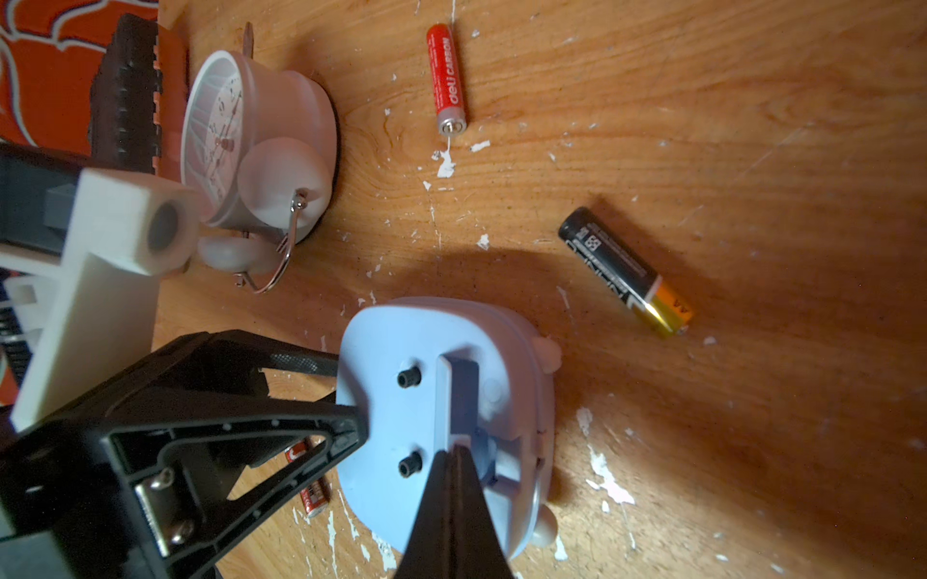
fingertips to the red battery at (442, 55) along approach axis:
4.7 inches
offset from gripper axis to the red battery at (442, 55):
left by 0.3 inches, then up by 4.3 inches
